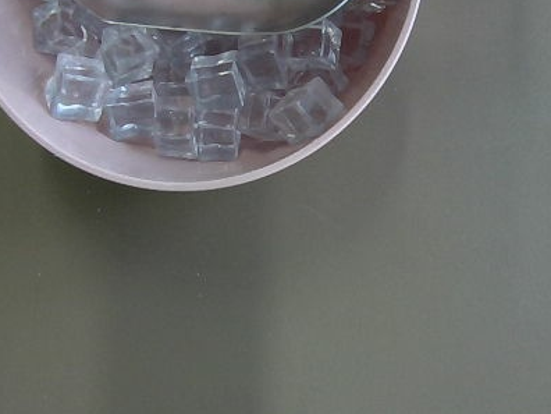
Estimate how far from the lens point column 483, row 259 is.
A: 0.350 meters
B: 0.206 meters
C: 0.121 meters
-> A
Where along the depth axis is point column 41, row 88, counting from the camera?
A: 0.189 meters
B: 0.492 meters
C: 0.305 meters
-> C
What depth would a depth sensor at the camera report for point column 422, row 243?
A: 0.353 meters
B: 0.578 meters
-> A
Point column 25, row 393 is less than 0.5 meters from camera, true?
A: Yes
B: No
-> A
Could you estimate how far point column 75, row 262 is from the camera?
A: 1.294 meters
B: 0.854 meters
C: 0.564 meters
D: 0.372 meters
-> D
